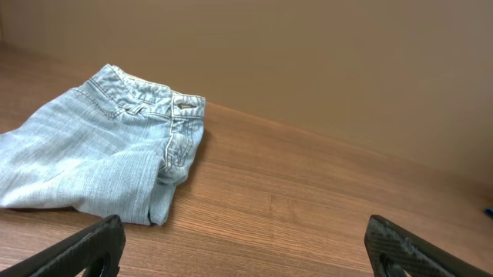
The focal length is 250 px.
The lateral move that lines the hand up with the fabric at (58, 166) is 21.3 centimeters left.
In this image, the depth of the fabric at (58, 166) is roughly 28.0 centimeters.
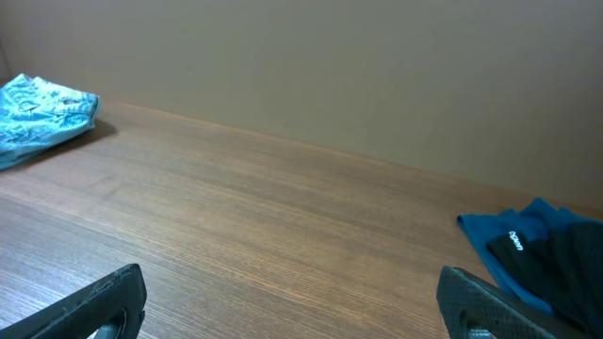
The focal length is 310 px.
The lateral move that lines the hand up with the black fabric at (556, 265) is 30.7 centimeters right.
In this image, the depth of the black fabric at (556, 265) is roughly 36.3 centimeters.
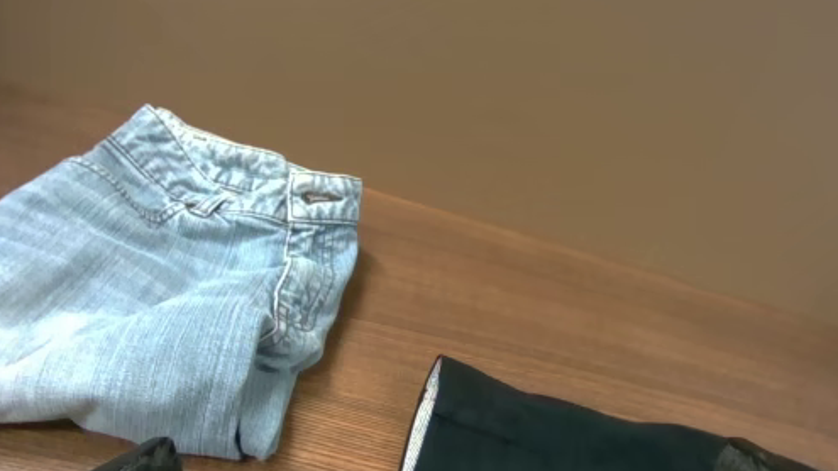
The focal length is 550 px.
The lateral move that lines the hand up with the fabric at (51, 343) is 19.0 centimeters left.
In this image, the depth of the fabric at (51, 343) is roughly 25.7 centimeters.
